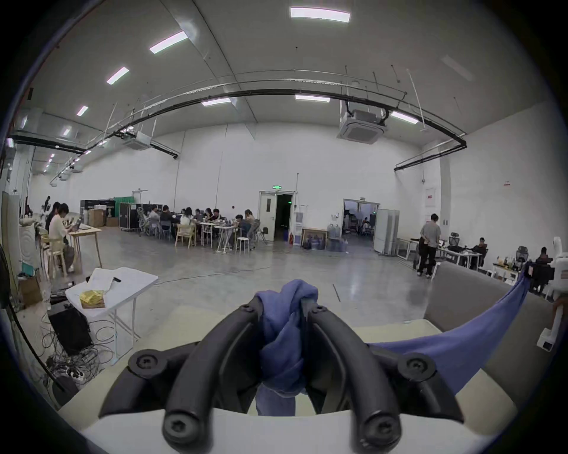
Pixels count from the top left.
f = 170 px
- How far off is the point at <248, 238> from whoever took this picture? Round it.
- I'd estimate 186 inches.
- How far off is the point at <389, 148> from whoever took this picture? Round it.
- I'd estimate 250 inches.
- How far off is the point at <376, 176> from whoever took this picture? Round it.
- I'd estimate 258 inches.
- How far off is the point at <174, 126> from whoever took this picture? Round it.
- I'd estimate 245 inches.
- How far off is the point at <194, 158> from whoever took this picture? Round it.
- I'd estimate 273 inches.
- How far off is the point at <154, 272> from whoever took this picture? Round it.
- I'd estimate 97 inches.
